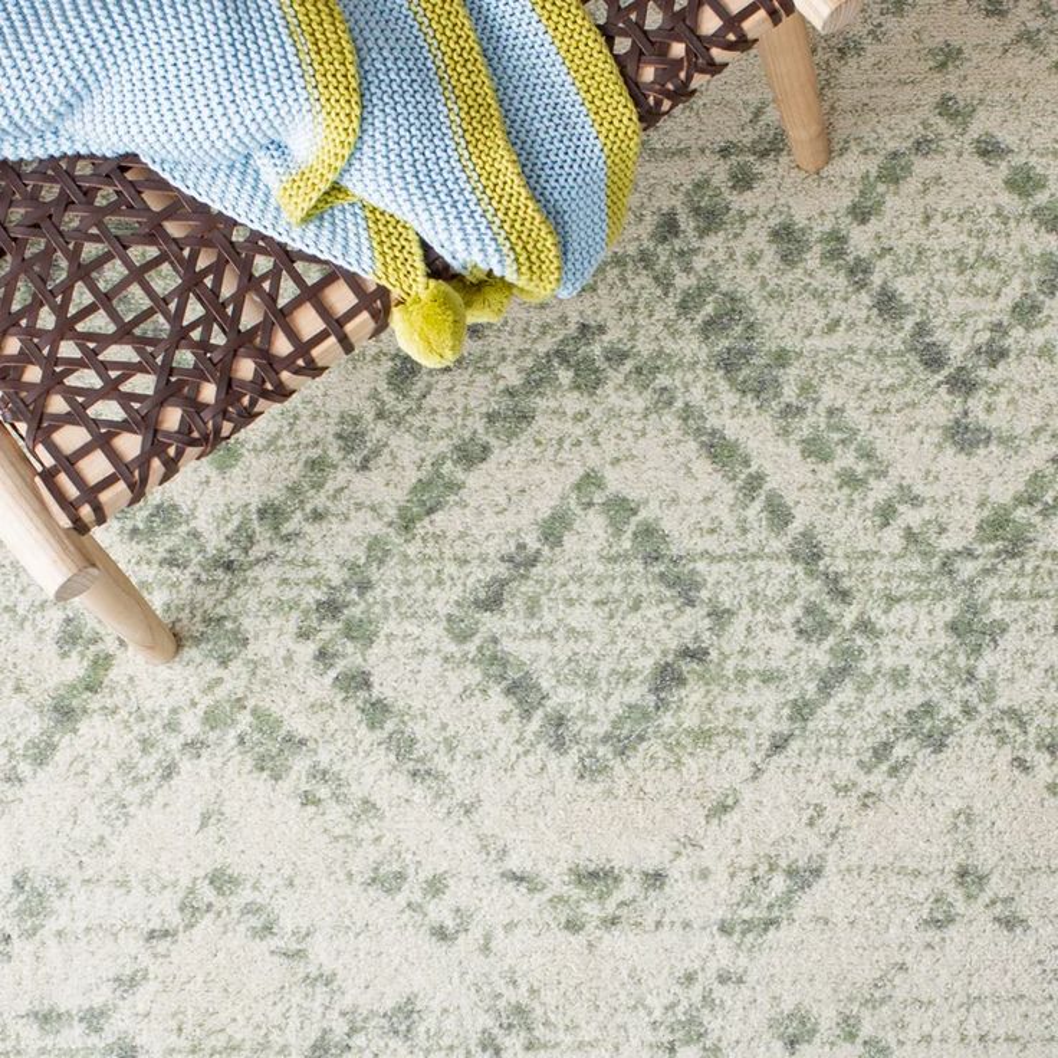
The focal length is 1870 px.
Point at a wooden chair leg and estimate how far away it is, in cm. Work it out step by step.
Pixel: (797, 91)
Endpoints: (781, 23), (815, 171)
Size in the image = √((815 − 781)² + (171 − 23)²) = 152 px
Actual size ≈ 13.1 cm
Distance = focal length × actual size / size in the image = 1870 × 13.1 / 152 = 161.2 cm
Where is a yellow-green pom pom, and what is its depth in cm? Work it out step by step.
Pixel: (431, 325)
Endpoints: (430, 367), (431, 279)
Size in the image = √((431 − 430)² + (367 − 279)²) = 88 px
Actual size ≈ 6.3 cm
Distance = focal length × actual size / size in the image = 1870 × 6.3 / 88 = 133.9 cm
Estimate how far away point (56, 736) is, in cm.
166.8
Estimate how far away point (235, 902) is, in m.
1.64
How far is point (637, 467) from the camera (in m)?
1.69
